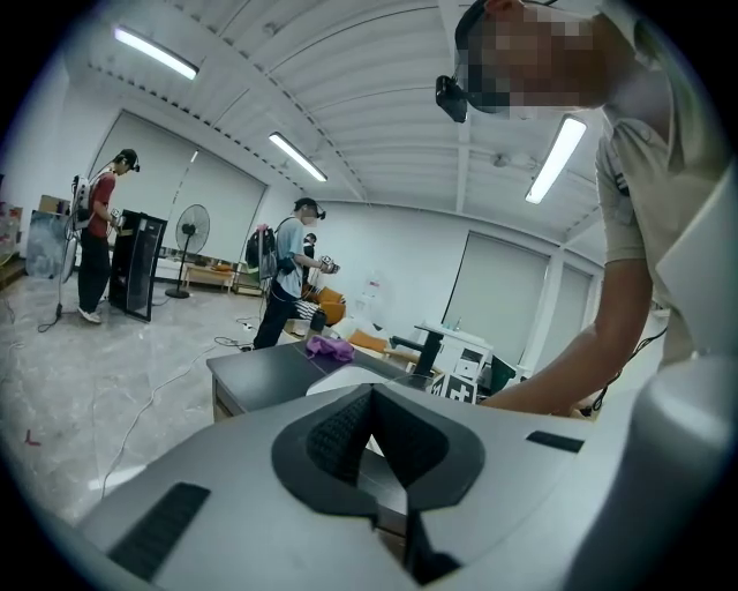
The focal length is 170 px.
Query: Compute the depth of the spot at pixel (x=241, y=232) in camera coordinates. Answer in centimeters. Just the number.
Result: 329.5
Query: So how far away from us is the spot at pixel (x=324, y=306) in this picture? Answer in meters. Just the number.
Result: 2.999
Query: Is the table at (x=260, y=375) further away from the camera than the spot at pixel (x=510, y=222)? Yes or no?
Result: No
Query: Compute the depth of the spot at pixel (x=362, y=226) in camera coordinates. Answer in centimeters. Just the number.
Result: 351.1
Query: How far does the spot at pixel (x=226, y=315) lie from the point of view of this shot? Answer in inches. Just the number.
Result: 85.4
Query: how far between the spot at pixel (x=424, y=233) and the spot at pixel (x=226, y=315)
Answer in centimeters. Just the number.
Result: 358.4
